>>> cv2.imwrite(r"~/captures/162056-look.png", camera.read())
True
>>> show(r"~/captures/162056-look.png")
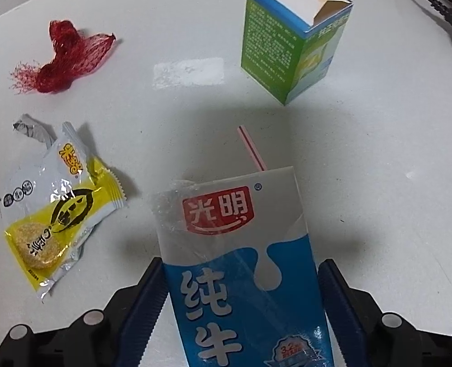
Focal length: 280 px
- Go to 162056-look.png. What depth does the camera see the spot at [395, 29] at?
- Around 0.218 m
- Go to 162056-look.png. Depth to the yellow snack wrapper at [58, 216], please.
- Around 0.154 m
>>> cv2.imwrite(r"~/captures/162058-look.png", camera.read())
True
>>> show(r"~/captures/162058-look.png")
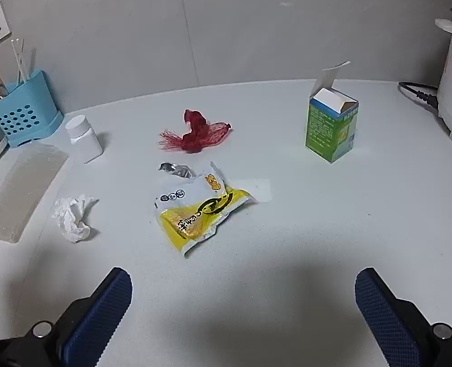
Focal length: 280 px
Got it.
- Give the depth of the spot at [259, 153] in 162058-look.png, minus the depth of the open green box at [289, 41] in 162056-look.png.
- 0.235 m
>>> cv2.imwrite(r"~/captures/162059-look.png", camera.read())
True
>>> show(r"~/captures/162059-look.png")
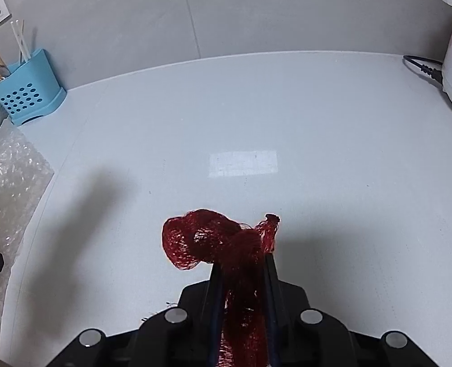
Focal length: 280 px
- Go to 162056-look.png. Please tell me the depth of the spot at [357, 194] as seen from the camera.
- Around 0.169 m
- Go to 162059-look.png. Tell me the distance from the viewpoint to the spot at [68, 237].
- Around 0.301 m
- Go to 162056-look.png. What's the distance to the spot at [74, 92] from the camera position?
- Around 0.198 m
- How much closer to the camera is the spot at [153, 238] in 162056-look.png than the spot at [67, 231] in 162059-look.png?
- 0.141 m
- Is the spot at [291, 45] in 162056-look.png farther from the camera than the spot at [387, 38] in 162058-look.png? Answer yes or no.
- No
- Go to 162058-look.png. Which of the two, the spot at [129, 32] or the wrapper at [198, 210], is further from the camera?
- The spot at [129, 32]
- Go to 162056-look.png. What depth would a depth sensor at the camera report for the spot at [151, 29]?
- Around 0.215 m
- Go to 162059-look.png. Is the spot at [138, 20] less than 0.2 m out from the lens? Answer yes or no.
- No
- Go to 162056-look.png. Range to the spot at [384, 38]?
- Around 0.212 m
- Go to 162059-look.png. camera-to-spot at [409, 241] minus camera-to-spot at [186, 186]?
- Around -0.088 m
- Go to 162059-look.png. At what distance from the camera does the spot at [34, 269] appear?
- Around 0.279 m
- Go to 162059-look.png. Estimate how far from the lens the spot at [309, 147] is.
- Around 0.322 m
